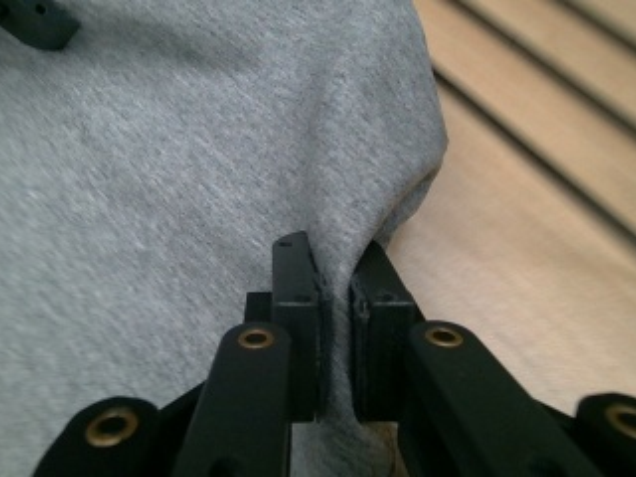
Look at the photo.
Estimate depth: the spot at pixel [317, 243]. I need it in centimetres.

9.3 cm

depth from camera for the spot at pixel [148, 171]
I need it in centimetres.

12.7 cm

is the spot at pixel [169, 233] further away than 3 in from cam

Yes

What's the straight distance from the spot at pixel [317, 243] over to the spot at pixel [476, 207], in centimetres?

7.3 cm

